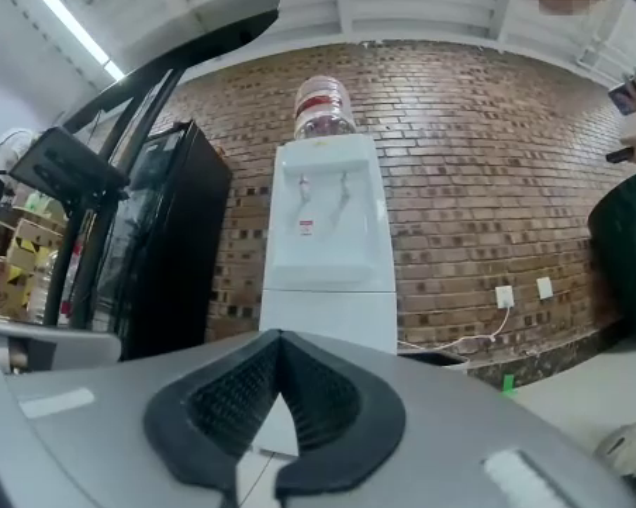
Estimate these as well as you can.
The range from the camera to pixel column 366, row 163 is 534 mm.
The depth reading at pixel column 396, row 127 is 1019 mm.
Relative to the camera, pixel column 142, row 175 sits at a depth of 606 mm.
